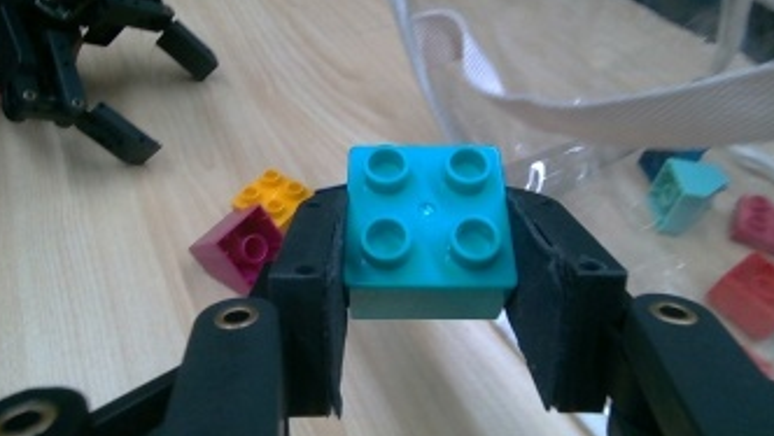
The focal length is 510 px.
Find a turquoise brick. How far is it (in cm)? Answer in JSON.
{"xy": [425, 231], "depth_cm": 9.8}
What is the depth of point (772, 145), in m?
0.359
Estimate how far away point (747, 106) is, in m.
0.132
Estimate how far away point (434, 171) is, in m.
0.109
